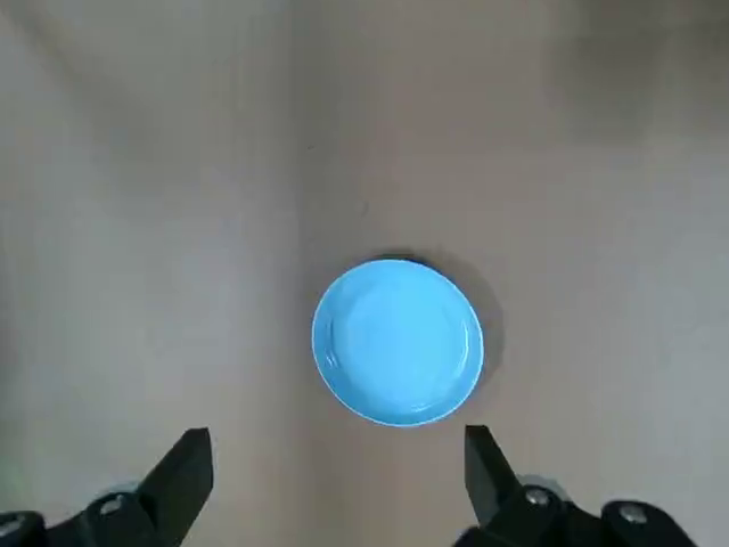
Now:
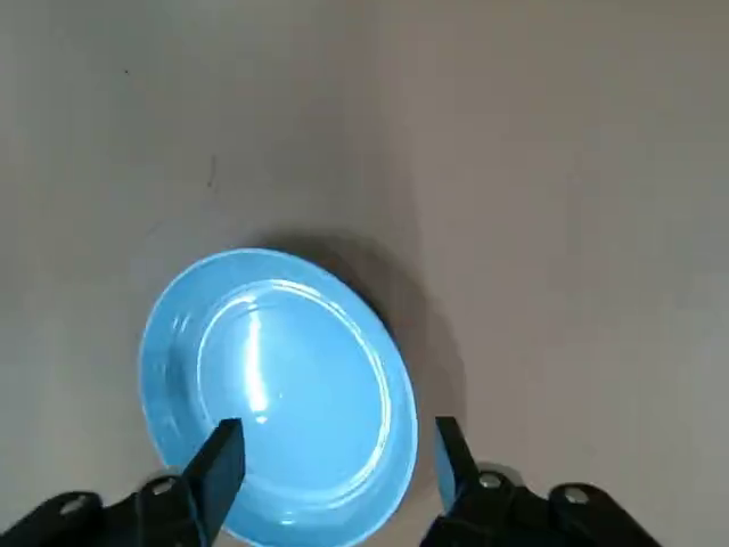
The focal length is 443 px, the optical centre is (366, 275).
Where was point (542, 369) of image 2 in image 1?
[545, 328]
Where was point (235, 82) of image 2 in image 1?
[386, 166]
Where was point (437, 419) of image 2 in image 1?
on the gripper
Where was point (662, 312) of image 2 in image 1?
[603, 301]
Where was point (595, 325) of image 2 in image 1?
[572, 306]
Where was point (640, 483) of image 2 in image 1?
[588, 382]
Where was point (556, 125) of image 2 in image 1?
[560, 211]
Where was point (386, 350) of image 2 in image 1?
[466, 316]
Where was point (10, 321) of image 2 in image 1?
[201, 294]
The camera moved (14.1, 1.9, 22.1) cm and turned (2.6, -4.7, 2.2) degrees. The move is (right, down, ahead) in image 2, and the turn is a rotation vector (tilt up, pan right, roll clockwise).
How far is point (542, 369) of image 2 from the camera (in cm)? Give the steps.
In image 1: (545, 328)
Lens distortion: small
Corrected for the turn = (545, 328) rotated by (-2.6, 4.7, -2.2) degrees = (593, 343)
Shift in x = 593 - 542 = 51 px
Pixels from centre = 593 - 366 = 227 px
Depth = (focal length * move right - pixels from centre * move ahead) / shift = (443 * 14.1 - 227 * 22.1) / 51 = (6246.3 - 5016.7) / 51 = 1229.6 / 51 = 24.1 cm
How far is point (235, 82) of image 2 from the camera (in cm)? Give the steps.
In image 1: (386, 166)
Lens distortion: small
Corrected for the turn = (386, 166) rotated by (-2.6, 4.7, -2.2) degrees = (418, 185)
Shift in x = 418 - 235 = 183 px
Pixels from centre = 418 - 366 = 52 px
Depth = (focal length * move right - pixels from centre * move ahead) / shift = (443 * 14.1 - 52 * 22.1) / 183 = (6246.3 - 1149.2) / 183 = 5097.1 / 183 = 27.9 cm
